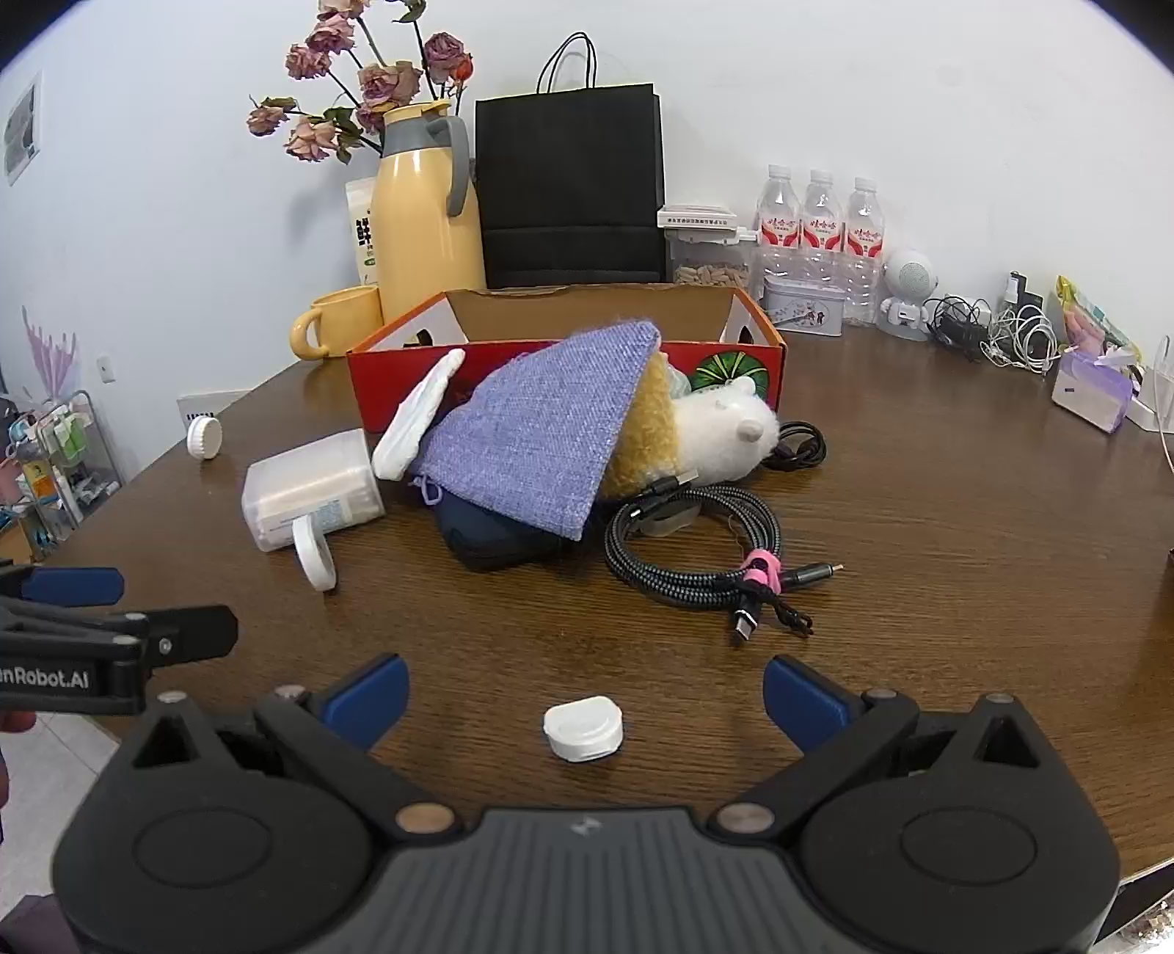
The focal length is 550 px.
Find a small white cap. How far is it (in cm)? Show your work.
Location: (585, 730)
Edges: (547, 739), (621, 720)
Size in pixels = √((621 - 547)² + (739 - 720)²) = 76 px
Actual size ≈ 2.7 cm
Depth = focal length × actual size / size in pixels = 550 × 2.7 / 76 = 19.5 cm
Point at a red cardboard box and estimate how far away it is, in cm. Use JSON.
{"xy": [703, 323], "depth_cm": 55.6}
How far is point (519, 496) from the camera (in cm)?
24.0
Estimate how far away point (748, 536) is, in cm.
28.9
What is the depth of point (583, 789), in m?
0.177
